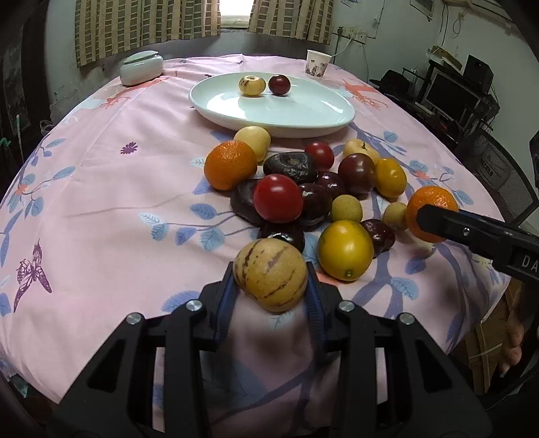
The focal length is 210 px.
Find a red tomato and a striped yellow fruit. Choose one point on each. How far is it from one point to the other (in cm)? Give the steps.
Red tomato: pixel (277, 199), depth ~ 12.1 cm
Striped yellow fruit: pixel (270, 266), depth ~ 9.3 cm
Gap in the image plane ~ 3.3 cm
Depth gap = 12.1 - 9.3 = 2.8 cm
Straight-line distance = sqrt(gap in the image plane**2 + depth gap**2) = sqrt(3.3**2 + 2.8**2) = 4.3 cm
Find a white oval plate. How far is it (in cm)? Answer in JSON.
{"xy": [303, 126], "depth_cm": 20.5}
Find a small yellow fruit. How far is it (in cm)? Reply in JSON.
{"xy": [252, 86], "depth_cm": 29.8}
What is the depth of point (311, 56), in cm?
44.7
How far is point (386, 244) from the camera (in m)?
0.139
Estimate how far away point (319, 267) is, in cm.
13.5
